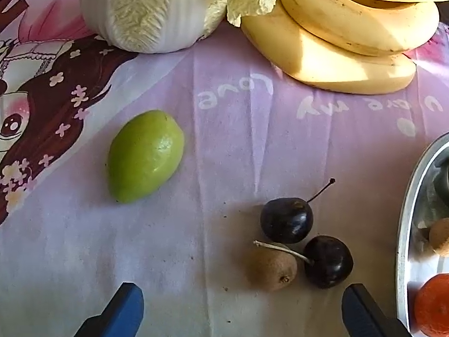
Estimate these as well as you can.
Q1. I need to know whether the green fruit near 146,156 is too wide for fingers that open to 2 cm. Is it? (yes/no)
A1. Yes.

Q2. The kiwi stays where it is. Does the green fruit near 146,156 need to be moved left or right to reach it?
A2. right

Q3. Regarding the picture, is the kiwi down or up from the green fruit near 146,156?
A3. down

